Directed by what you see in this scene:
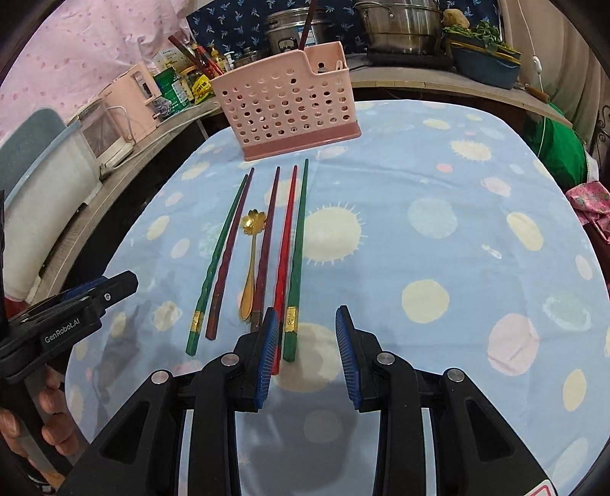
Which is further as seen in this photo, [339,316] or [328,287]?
[328,287]

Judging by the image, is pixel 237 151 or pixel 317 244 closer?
pixel 317 244

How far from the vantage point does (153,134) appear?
0.517 metres

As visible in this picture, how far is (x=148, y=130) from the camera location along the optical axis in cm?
54.5

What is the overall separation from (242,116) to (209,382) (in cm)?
33.4

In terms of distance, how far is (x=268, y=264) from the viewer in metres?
0.208

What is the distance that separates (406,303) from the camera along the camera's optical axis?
0.155m

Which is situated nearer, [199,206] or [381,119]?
[199,206]

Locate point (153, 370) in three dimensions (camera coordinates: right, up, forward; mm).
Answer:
(-144, -107, 169)

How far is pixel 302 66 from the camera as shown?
226mm

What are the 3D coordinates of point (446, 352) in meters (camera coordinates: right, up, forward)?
(0.091, -0.063, 0.126)

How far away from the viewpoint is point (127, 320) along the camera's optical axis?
213 millimetres

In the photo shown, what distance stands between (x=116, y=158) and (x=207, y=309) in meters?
0.559

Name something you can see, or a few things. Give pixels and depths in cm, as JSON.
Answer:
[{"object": "pink holder", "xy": [286, 115], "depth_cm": 28.4}, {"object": "gold spoon", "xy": [250, 263], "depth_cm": 21.4}, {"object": "blue spotted cloth", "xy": [439, 237], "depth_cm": 17.7}]

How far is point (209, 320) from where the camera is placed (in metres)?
0.186

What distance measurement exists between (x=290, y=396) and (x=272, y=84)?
13.23 inches

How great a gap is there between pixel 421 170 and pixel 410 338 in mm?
187

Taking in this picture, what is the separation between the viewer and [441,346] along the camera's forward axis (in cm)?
12.9
